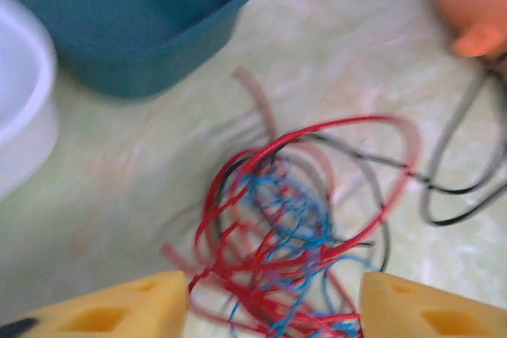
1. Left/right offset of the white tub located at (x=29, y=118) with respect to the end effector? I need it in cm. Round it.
11 cm left
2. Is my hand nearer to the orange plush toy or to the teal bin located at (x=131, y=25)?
the teal bin
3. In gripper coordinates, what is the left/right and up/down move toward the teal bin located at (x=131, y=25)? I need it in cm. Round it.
12 cm left, then 4 cm up
